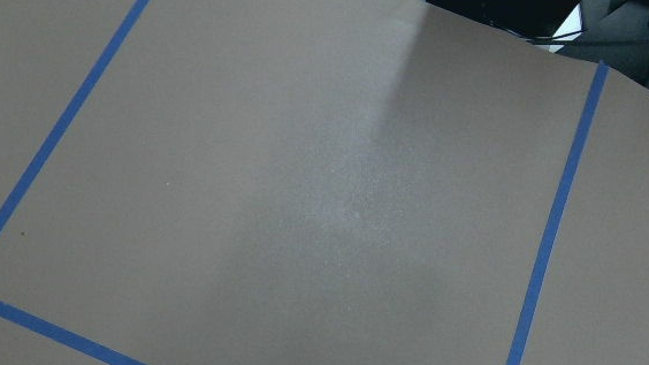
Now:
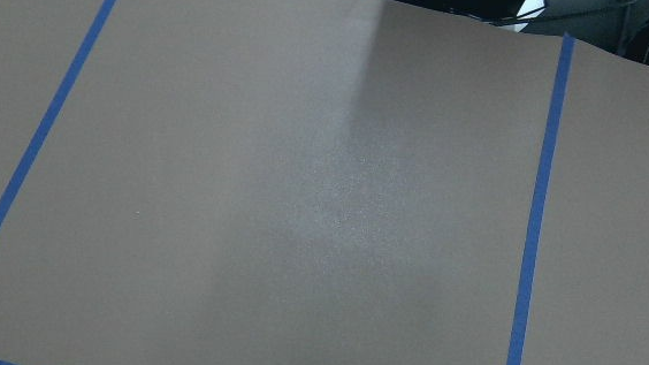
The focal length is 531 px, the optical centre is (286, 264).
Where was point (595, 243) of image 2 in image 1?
[603, 267]
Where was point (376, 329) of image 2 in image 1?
[384, 324]
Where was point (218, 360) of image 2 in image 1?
[229, 335]
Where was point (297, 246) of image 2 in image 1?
[317, 236]
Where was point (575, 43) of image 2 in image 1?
[609, 71]
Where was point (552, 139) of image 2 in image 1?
[574, 162]
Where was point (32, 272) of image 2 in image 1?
[59, 229]
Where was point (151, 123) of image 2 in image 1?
[188, 99]
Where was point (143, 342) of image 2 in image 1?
[159, 309]
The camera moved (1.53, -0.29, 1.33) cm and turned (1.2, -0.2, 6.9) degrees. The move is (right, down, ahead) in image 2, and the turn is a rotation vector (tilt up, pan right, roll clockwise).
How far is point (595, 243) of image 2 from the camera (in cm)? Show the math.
Match in image 1: (603, 267)
Lens distortion: small
Without the rotation = (603, 267) rotated by (-1.2, 0.2, -6.9) degrees = (604, 240)
Shift in x = 604 - 595 = 9 px, too small to triangulate
Depth by eye ~ 41.9 cm
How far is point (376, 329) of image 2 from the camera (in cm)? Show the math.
Match in image 1: (384, 324)
Lens distortion: small
Without the rotation = (384, 324) rotated by (-1.2, 0.2, -6.9) degrees = (393, 323)
Shift in x = 393 - 376 = 17 px
Pixels from centre = 393 - 286 = 107 px
Depth = (focal length * move right - pixels from centre * move ahead) / shift = (531 * 1.53 - 107 * 1.33) / 17 = (812.43 - 142.31) / 17 = 670.12 / 17 = 39.4 cm
